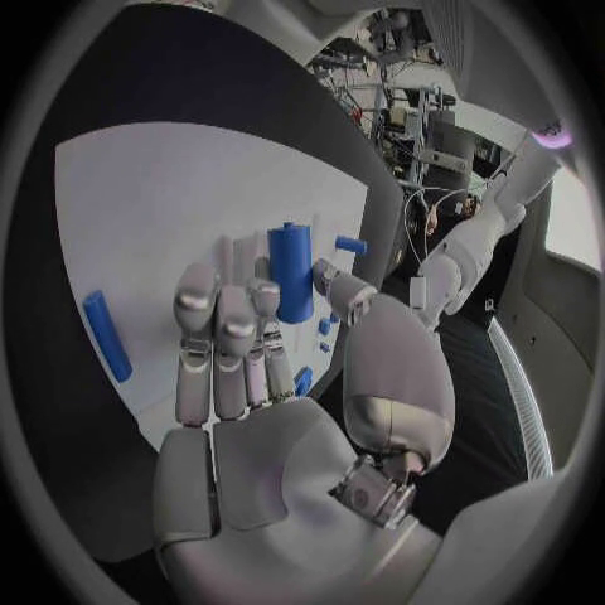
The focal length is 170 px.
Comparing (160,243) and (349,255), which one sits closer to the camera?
(160,243)

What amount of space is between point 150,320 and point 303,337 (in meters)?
0.214

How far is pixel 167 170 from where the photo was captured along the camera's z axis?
0.240 feet

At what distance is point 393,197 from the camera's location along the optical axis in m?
0.437

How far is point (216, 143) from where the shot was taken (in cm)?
8.8

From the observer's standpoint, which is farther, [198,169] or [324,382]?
[324,382]

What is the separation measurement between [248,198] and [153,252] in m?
0.079

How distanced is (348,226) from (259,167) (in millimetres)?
182

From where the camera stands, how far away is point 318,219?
0.196 meters

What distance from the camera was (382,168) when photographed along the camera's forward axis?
0.307 meters

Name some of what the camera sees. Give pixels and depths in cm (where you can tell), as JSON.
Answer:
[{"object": "long rod", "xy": [107, 333]}, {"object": "blue cylinder", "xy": [291, 271], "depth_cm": 11.9}]

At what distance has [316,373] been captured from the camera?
400mm

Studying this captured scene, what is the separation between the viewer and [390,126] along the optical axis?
36.04 inches

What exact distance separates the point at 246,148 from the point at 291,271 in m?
0.085

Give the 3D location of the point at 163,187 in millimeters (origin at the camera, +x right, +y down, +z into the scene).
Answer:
(-82, -56, 75)

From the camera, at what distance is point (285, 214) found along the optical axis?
15.8 centimetres

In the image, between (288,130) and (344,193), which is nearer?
(288,130)

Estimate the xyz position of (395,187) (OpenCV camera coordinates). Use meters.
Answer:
(0.293, -0.274, 0.417)
